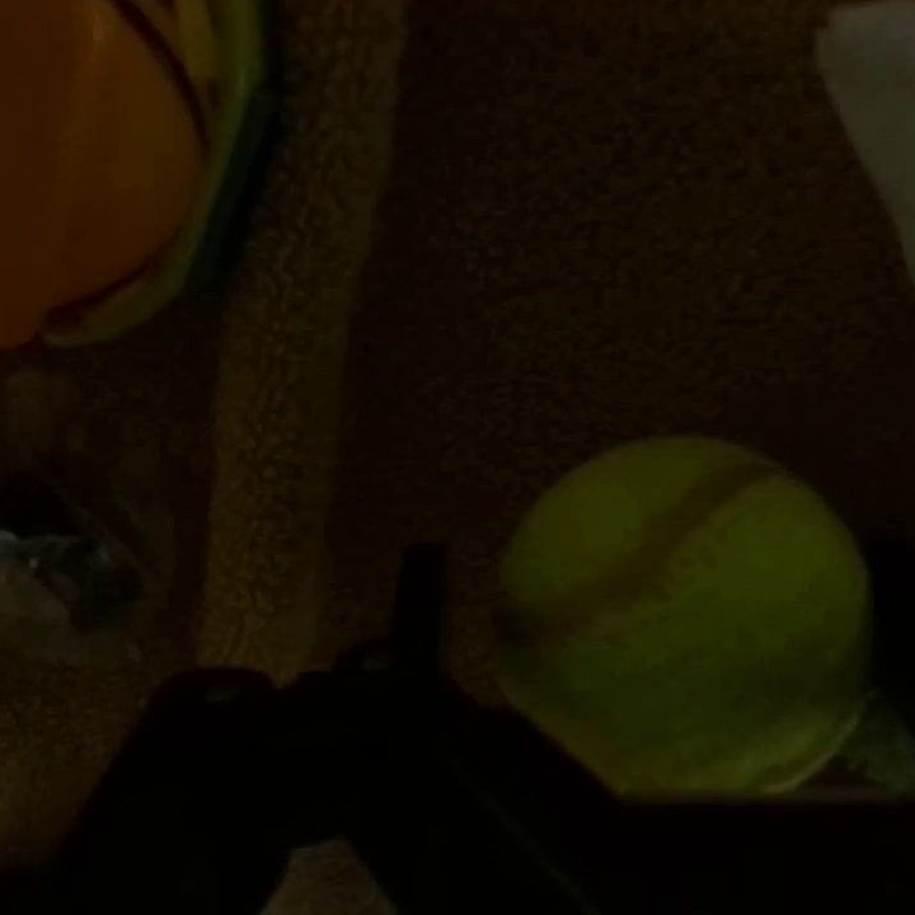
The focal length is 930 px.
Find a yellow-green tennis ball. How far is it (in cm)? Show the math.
Location: (683, 610)
Opposite edges: (497, 615), (869, 615)
Span in pixels = 869 - 497 = 372 px
Actual span ≈ 5.6 cm
Depth = focal length · actual span / span in pixels = 930 · 5.6 / 372 = 14.0 cm
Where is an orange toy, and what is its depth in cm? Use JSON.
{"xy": [60, 165], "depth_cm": 11.5}
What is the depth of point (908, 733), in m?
0.161
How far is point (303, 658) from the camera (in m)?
0.187
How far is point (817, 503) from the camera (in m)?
0.143
